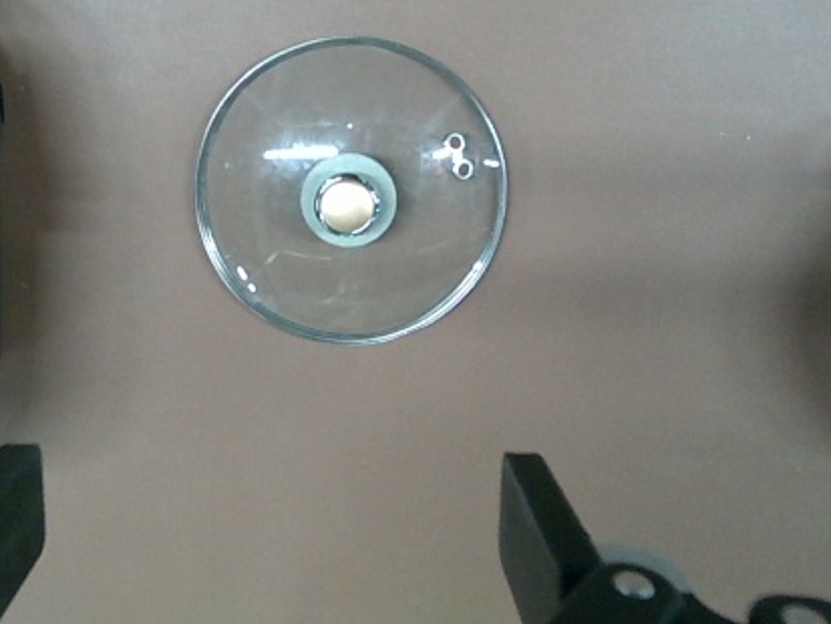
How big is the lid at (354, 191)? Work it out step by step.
Physical size ≈ 23.9 cm
Edge pixels: (198, 191), (506, 191)
Apparent size = 506 - 198 = 308 px
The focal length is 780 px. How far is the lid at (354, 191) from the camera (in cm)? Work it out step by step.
Depth = focal length · physical size / apparent size = 780 · 23.9 / 308 = 60.5 cm
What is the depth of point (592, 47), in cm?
58.1
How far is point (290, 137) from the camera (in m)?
0.60
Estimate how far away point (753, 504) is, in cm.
62.8
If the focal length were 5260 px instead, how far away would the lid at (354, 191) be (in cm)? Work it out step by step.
Depth = focal length · physical size / apparent size = 5260 · 23.9 / 308 = 408.2 cm
